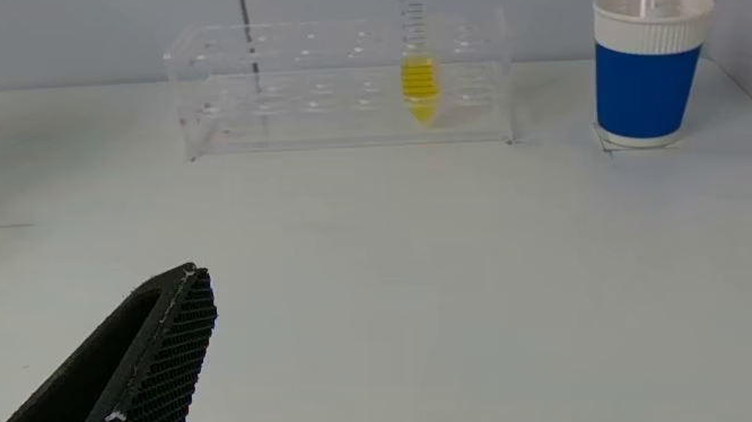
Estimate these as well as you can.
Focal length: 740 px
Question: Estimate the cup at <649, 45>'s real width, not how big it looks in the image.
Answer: My estimate is 6.3 cm.

